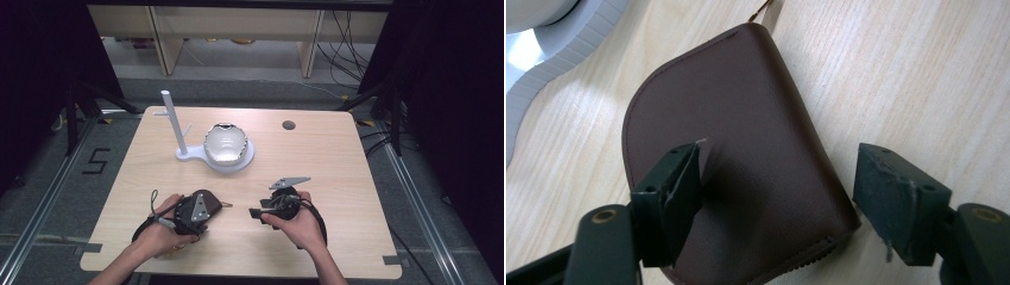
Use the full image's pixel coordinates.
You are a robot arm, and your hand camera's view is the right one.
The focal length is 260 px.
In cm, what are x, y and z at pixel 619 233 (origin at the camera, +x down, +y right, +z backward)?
(2.1, -3.1, -5.8)

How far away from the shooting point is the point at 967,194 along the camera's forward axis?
0.320 feet

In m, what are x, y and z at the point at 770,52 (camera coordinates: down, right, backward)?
(-0.039, 0.006, -0.112)

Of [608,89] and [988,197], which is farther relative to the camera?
[608,89]

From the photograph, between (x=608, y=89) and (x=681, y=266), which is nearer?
(x=681, y=266)

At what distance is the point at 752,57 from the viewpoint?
11.2 cm

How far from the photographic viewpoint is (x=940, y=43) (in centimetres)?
11.0

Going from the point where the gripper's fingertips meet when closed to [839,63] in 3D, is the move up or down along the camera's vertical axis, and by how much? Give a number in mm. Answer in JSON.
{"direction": "up", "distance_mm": 45}

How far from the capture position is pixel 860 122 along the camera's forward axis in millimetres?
115

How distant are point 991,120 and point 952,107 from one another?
1.4 centimetres

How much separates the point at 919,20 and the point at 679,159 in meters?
0.118

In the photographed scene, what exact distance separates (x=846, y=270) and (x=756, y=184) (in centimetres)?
5.3

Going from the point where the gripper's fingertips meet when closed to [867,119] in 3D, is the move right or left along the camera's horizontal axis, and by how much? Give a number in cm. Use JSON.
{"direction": "right", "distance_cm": 3.9}

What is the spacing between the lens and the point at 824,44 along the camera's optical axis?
0.416 ft

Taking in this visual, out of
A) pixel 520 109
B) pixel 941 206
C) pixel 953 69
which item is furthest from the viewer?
pixel 520 109

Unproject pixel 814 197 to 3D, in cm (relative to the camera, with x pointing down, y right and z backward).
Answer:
(2.0, 2.0, -9.3)

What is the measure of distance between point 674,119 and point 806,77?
0.218 feet

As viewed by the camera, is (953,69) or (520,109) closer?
(953,69)

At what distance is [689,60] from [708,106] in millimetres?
27

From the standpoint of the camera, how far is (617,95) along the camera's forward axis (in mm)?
167

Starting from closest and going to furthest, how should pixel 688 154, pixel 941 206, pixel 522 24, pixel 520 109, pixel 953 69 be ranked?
pixel 941 206 < pixel 688 154 < pixel 953 69 < pixel 522 24 < pixel 520 109

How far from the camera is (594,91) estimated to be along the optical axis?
0.175 m

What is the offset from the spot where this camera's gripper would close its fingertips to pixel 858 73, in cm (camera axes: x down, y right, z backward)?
(-4.0, 3.7, -0.5)

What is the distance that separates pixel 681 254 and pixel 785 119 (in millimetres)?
66

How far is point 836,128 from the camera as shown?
11.8 centimetres

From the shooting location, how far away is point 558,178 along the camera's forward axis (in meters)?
0.172

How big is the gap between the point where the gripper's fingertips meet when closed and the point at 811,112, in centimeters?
2.9
